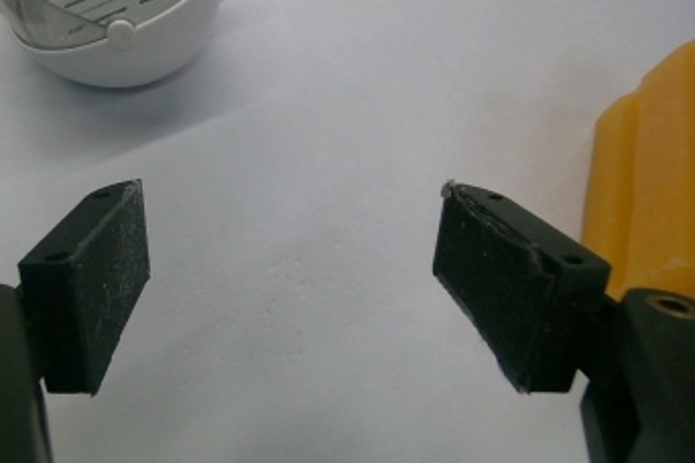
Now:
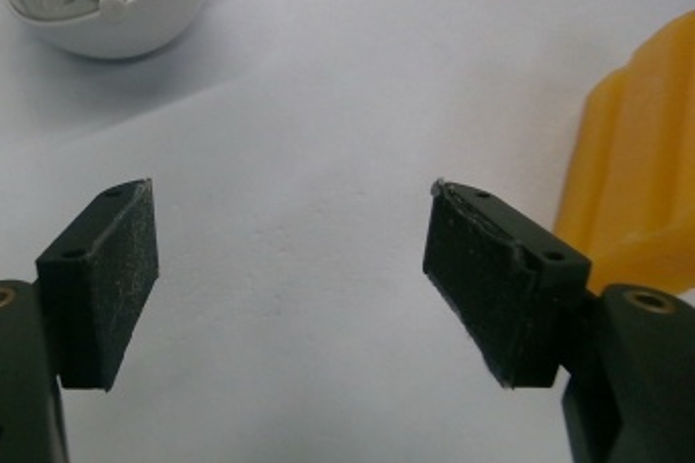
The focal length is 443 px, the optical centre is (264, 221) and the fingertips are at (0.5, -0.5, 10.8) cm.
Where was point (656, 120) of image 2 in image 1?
[683, 142]
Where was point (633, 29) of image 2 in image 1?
[633, 57]
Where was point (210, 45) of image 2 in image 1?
[216, 74]
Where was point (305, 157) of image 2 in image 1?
[319, 185]
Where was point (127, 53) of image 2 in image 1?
[132, 82]
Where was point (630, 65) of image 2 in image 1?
[641, 91]
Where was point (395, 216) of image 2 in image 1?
[414, 244]
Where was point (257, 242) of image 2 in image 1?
[273, 275]
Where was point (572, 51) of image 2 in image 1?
[577, 79]
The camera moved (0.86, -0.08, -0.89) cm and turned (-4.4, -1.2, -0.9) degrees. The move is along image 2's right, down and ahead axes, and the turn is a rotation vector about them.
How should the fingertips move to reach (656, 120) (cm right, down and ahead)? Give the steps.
Match in image 1: (683, 142)
Lens distortion: small
Corrected for the turn = (683, 142) rotated by (4.4, 1.2, 0.9) degrees = (710, 111)
Disparity in x = 710 - 656 = 54 px
Pixels from centre = 710 - 264 = 446 px
Depth = (focal length * move right - pixels from centre * move ahead) / disparity = (443 * 0.86 - 446 * (-0.89)) / 54 = (380.98 - (-396.94)) / 54 = 777.92 / 54 = 14.4 cm
Right of the camera ~ 12.9 cm
Down from the camera ~ -3.3 cm
From the fingertips = (right, down, depth) - fingertips = (12.9, -3.3, 14.4) - (0.5, -0.5, 10.8) = (12.4, -2.8, 3.6) cm
Between the fingers? no
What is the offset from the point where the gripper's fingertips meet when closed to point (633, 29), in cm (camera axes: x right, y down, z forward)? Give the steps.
Match in image 1: (633, 57)
Lens distortion: small
Corrected for the turn = (633, 57) rotated by (4.4, 1.2, 0.9) degrees = (664, 20)
Disparity in x = 664 - 633 = 31 px
Pixels from centre = 664 - 264 = 400 px
Depth = (focal length * move right - pixels from centre * move ahead) / disparity = (443 * 0.86 - 400 * (-0.89)) / 31 = (380.98 - (-356)) / 31 = 736.98 / 31 = 23.8 cm
Right of the camera ~ 20.0 cm
Down from the camera ~ -10.5 cm
From the fingertips = (right, down, depth) - fingertips = (20.0, -10.5, 23.8) - (0.5, -0.5, 10.8) = (19.5, -10.0, 13.0) cm
Between the fingers? no
